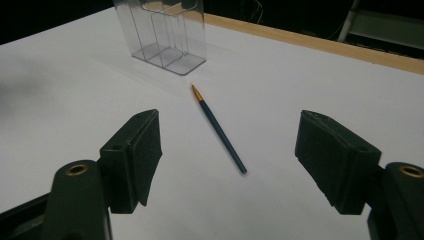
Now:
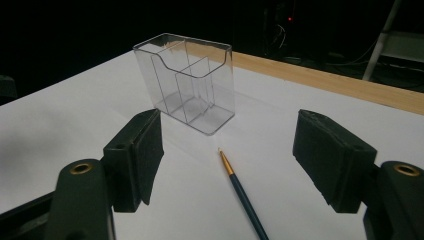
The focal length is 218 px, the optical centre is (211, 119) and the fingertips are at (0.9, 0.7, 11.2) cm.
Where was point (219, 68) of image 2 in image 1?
[191, 11]
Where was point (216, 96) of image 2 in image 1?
[190, 46]
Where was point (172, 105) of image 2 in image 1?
[149, 53]
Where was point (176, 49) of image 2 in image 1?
out of view
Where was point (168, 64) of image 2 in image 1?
[144, 6]
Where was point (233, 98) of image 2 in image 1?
[205, 48]
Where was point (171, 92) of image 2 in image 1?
[149, 43]
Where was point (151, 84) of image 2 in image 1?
[130, 37]
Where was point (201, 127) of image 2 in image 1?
[175, 69]
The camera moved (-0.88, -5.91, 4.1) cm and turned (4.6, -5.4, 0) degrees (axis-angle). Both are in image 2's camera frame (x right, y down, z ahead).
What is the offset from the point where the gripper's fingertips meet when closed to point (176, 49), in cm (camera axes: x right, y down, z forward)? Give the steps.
Match in image 1: out of view, so can't triangulate
Depth by eye ≈ 31.3 cm
Right of the camera = (x - centre x) * depth / focal length = (176 - 211) * 31.3 / 218 = -5.0 cm
Down from the camera = (y - centre y) * depth / focal length = (49 - 119) * 31.3 / 218 = -10.1 cm
Offset = (right, down, depth) - fingertips = (-5.0, -10.1, 31.3) - (0.9, 0.7, 11.2) = (-5.9, -10.8, 20.1) cm
Would closing now pinch that exact spot? no
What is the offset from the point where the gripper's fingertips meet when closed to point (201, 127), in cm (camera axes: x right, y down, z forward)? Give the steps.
Match in image 1: (175, 69)
Lens distortion: small
Without the rotation = (175, 69) rotated by (-4.6, 5.4, 0) degrees = (196, 88)
Shift in y = 88 - 127 = -39 px
Pixels from centre = 88 - 119 = -31 px
Depth = (focal length * move down - pixels from centre * move ahead) / shift = (218 * (-5.91) - (-31) * 4.1) / (-39) = (-1288.38 - (-127.1)) / (-39) = -1161.28 / (-39) = 29.8 cm
Right of the camera = (x - centre x) * depth / focal length = (201 - 211) * 29.8 / 218 = -1.4 cm
Down from the camera = (y - centre y) * depth / focal length = (127 - 119) * 29.8 / 218 = 1.1 cm
Offset = (right, down, depth) - fingertips = (-1.4, 1.1, 29.8) - (0.9, 0.7, 11.2) = (-2.3, 0.4, 18.6) cm
Would closing now pinch that exact spot? no
